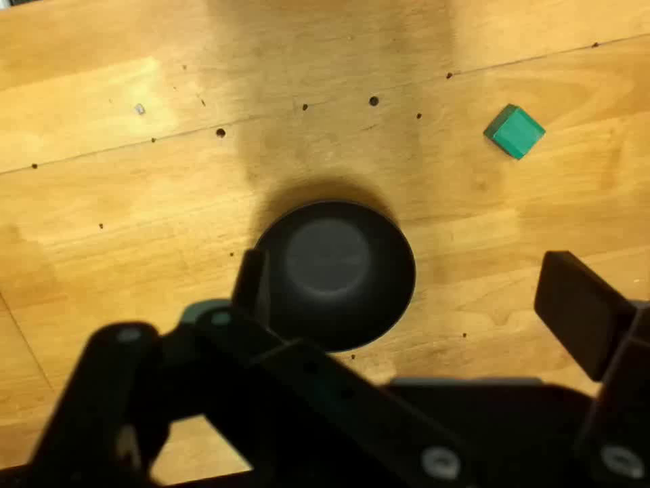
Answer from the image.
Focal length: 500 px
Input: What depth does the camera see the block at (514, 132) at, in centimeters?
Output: around 44.8 cm
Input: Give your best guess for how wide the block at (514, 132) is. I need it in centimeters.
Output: around 4.3 cm
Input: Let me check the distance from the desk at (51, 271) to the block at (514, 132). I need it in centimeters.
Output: around 46.4 cm
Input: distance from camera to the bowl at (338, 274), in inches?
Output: around 19.8 in
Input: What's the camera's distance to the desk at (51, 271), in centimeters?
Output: around 49.7 cm
